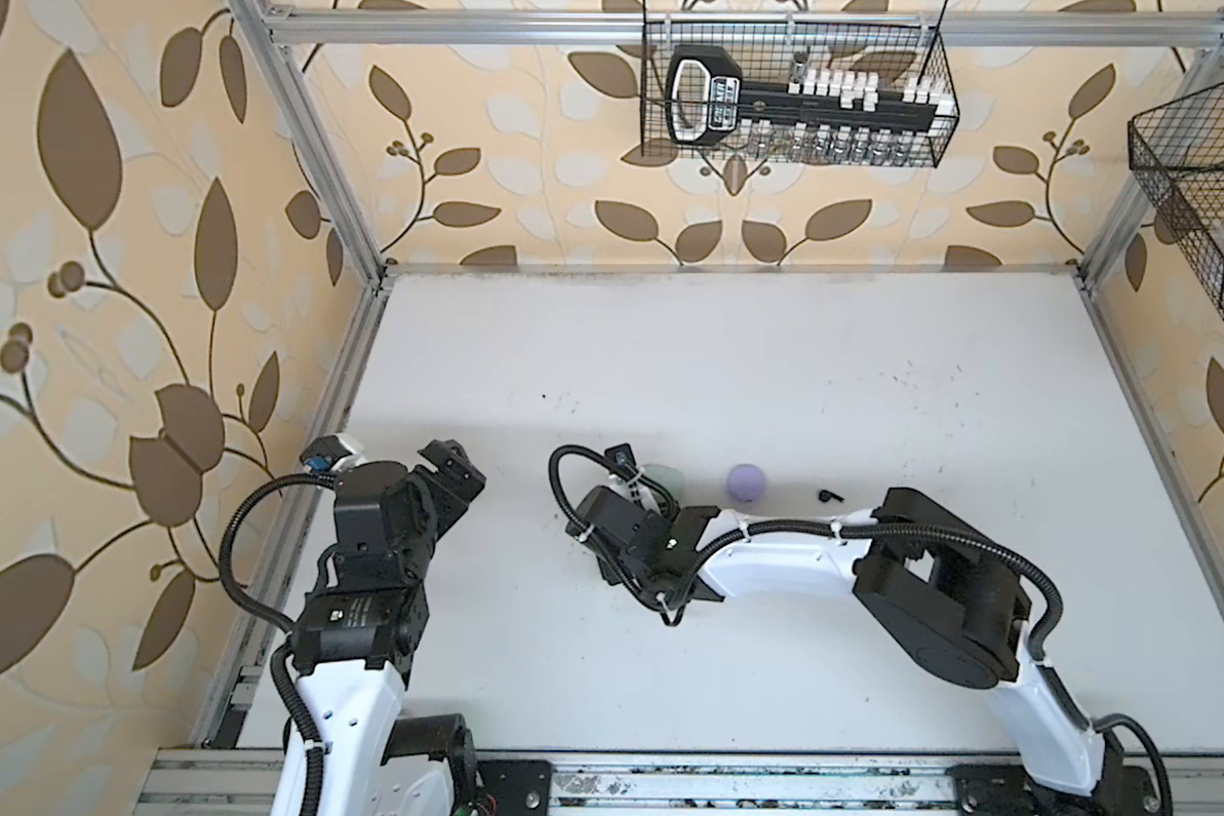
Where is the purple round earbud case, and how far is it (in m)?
(745, 482), 0.973 m
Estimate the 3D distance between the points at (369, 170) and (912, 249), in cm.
85.5
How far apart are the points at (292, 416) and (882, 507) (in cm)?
84.6
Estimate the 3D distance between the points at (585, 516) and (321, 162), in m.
0.696
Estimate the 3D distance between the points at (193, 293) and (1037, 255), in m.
1.202
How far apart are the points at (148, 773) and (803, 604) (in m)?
0.707
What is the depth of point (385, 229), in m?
1.218
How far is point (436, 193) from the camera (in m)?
1.147
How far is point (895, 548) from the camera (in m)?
0.557
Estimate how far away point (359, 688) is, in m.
0.512
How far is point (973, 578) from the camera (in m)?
0.544
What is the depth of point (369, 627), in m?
0.543
